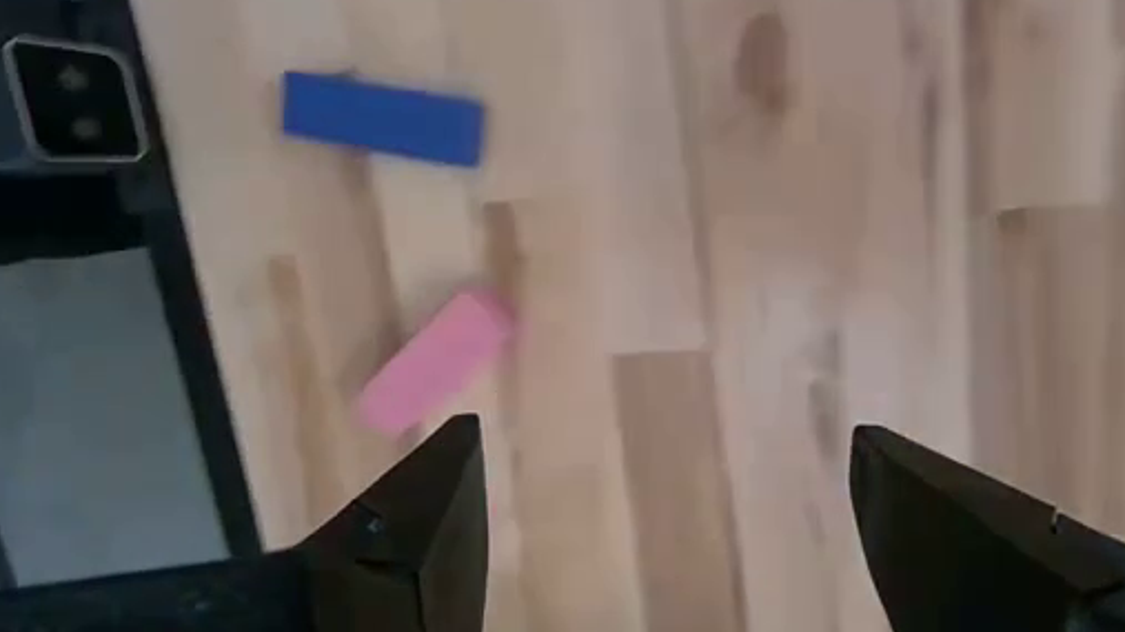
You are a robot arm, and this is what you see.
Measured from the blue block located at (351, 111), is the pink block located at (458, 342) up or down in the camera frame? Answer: Down
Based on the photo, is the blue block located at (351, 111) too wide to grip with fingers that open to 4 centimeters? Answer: No
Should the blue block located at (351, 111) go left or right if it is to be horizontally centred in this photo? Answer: Right
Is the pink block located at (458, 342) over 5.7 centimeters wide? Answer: No
